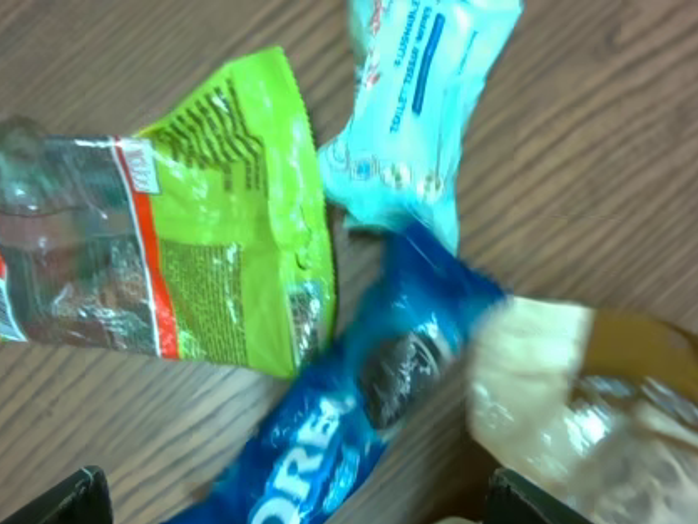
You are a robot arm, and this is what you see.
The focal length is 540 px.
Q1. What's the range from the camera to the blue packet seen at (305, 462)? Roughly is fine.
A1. 23 cm

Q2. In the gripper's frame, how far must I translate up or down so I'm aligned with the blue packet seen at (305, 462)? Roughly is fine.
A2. Down by 9 cm

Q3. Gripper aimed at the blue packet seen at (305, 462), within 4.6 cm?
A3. No

